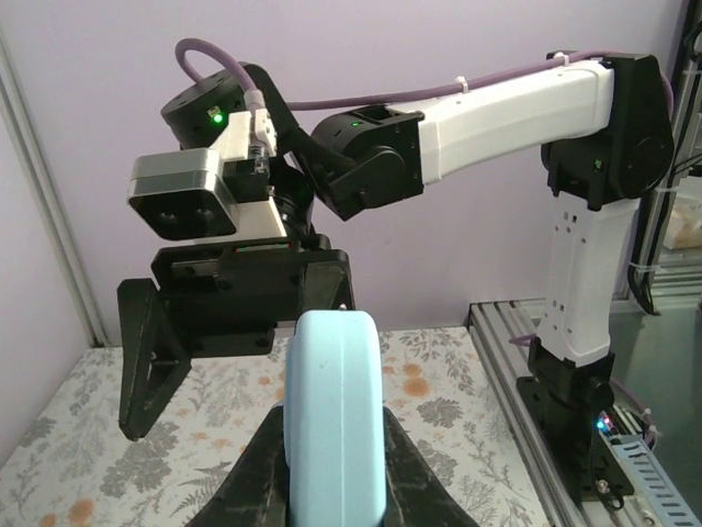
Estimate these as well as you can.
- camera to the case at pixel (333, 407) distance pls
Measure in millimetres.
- 66 mm
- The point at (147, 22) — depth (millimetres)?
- 675 mm
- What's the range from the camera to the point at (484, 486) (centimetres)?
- 57.8 cm
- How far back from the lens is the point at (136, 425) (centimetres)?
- 21.2 cm
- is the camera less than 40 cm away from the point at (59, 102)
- Nope
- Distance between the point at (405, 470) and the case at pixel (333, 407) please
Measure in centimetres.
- 1.3 cm
